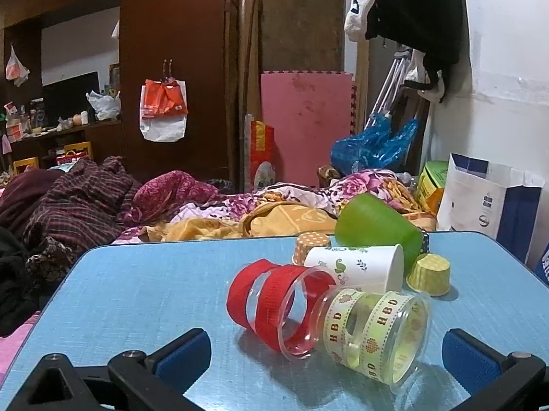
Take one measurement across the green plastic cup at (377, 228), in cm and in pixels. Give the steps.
Actual span ≈ 9.6 cm
Edge pixels: (341, 213), (421, 247)
Apparent span = √((421 - 341)² + (247 - 213)²) = 87 px
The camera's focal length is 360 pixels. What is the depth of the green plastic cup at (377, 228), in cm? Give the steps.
Distance from the camera = focal length × actual span / apparent span = 360 × 9.6 / 87 = 39.7 cm
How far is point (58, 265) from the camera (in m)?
0.734
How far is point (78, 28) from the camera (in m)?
1.965
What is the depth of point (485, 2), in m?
0.935
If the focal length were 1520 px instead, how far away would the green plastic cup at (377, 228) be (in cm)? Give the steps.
Distance from the camera = focal length × actual span / apparent span = 1520 × 9.6 / 87 = 167.7 cm
